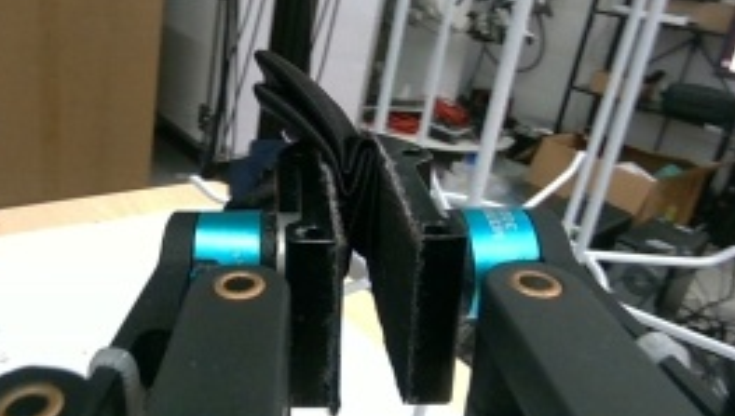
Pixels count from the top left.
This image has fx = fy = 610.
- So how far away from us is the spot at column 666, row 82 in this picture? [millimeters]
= 2908
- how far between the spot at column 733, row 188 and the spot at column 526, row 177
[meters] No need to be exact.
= 0.82
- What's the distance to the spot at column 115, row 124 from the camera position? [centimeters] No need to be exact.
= 204
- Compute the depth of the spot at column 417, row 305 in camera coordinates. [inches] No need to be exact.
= 3
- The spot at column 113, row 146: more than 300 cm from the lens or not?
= No
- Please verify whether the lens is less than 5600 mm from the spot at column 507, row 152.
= Yes
